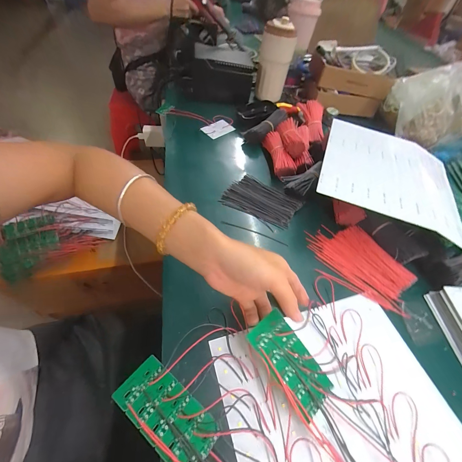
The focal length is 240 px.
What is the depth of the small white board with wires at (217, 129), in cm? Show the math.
Endpoints: (200, 129), (235, 128)
True span ≈ 7.9 cm
Span in the image = √((235 − 200)² + (129 − 128)²) = 35 px
Distance from the camera = focal length × true span / span in the image = 240 × 7.9 / 35 = 54.2 cm
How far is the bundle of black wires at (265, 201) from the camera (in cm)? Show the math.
Endpoints: (228, 186), (292, 217)
True span ≈ 12.5 cm
Span in the image = √((292 − 228)² + (217 − 186)²) = 71 px
Distance from the camera = focal length × true span / span in the image = 240 × 12.5 / 71 = 42.3 cm
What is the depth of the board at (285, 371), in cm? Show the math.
Endpoints: (260, 320), (321, 405)
True span ≈ 10.7 cm
Span in the image = √((321 − 260)² + (405 − 320)²) = 105 px
Distance from the camera = focal length × true span / span in the image = 240 × 10.7 / 105 = 24.5 cm
